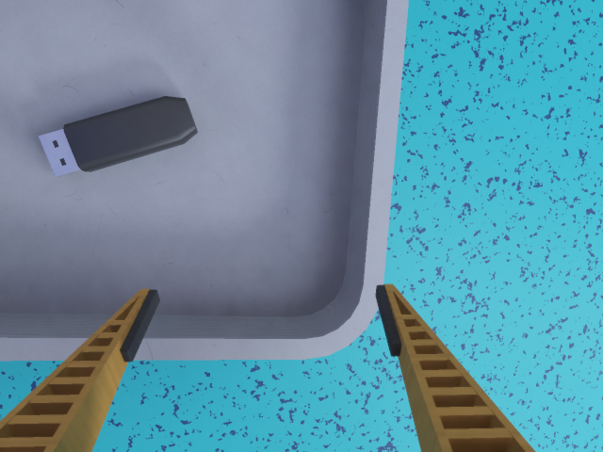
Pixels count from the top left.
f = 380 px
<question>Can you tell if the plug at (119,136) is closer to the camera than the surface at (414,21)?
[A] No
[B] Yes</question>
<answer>B</answer>
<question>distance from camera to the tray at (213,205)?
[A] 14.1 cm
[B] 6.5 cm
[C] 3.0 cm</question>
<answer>A</answer>
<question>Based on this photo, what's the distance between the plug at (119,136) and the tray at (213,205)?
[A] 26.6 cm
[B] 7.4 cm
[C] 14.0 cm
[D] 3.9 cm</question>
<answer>D</answer>
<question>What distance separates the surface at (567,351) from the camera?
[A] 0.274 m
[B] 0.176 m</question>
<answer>B</answer>
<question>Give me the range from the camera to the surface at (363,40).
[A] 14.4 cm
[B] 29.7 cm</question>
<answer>A</answer>
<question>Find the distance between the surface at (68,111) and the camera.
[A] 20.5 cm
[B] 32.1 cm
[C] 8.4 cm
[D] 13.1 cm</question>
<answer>D</answer>
